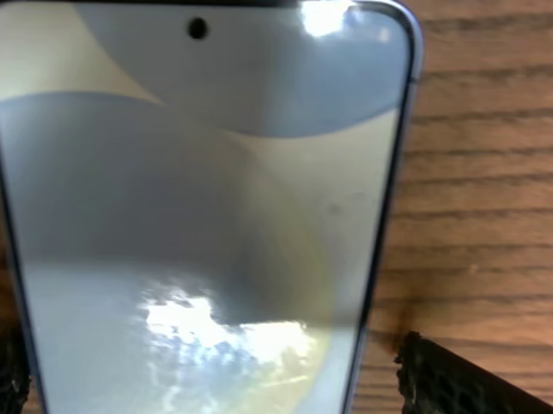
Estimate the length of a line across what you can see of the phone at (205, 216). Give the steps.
Real span ~ 7.5 cm
Opposite edges: (4, 216), (386, 216)
Span in the image = 386 - 4 = 382 px
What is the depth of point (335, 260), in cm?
8.0
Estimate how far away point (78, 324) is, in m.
0.084
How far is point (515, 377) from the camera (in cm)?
10.6
